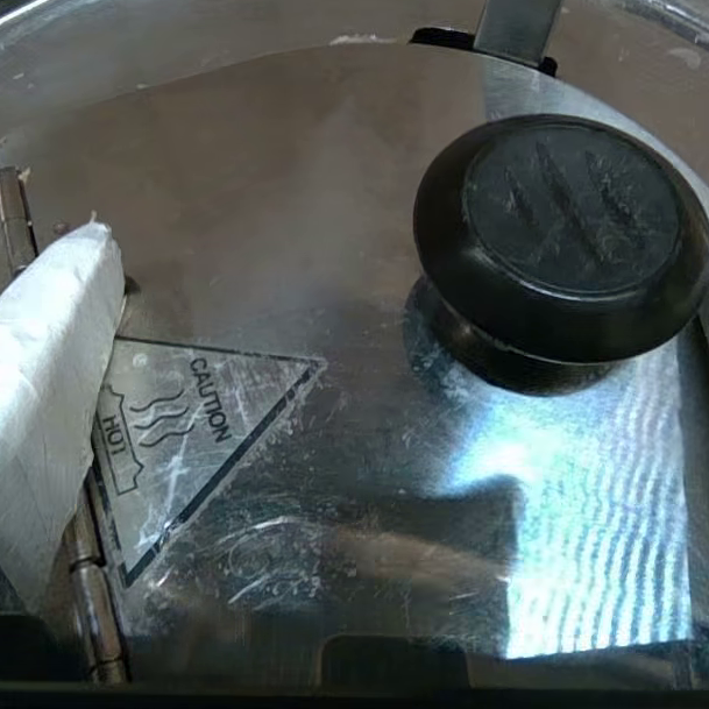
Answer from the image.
Someone behind the camera has a finger on the black knob at (x=565, y=232). Should I tell them to slide it left or right to reach the lid at (x=314, y=175)? Return JSON. -> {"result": "left"}
If the black knob at (x=565, y=232) and the lid at (x=314, y=175) were packed into a tray keeping their left-to-right order from the photo, which end would the lid at (x=314, y=175) go in, right or left? Return JSON. -> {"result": "left"}
